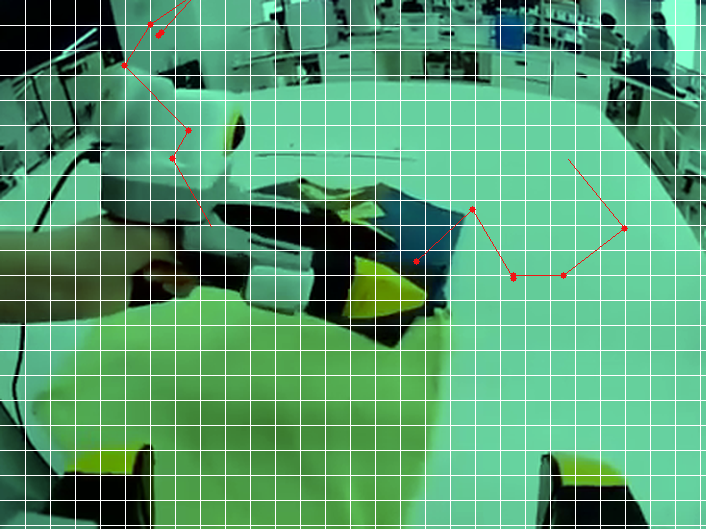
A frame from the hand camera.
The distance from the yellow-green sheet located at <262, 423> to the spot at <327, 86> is 1.078 m.
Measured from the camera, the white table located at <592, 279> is 0.299 m away.
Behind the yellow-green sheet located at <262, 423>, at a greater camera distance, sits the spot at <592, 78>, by 1.446 m.
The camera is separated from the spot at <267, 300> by 0.150 m.
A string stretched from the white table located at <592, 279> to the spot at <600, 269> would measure 0.024 m.
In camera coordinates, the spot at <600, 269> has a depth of 0.308 m.
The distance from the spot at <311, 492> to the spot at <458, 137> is 0.598 m.
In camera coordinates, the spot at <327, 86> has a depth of 1.053 m.
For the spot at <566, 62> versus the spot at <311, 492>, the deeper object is the spot at <566, 62>.
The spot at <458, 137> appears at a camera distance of 0.600 m.
